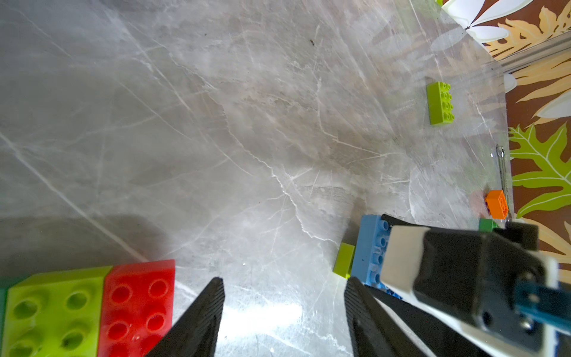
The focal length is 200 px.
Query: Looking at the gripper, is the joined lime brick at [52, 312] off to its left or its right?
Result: Left.
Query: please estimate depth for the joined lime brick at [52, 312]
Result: 0.089m.
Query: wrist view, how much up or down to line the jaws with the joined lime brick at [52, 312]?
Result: 0.003m down.
